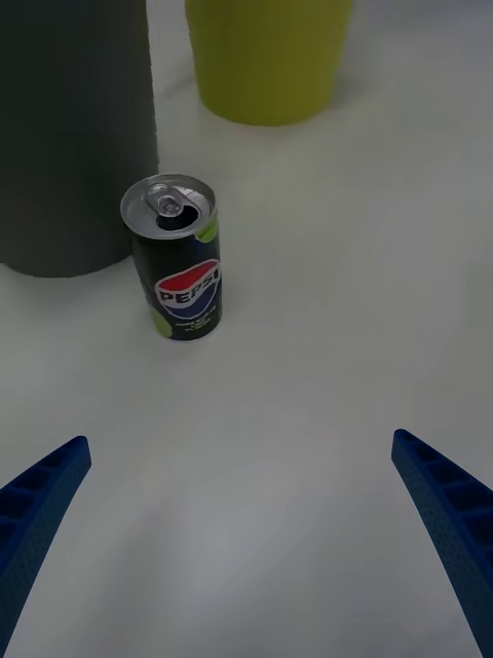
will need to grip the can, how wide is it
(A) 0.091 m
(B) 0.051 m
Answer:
(B) 0.051 m
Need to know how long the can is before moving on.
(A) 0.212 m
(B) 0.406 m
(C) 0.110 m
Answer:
(C) 0.110 m
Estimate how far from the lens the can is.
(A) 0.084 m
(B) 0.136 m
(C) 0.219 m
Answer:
(C) 0.219 m
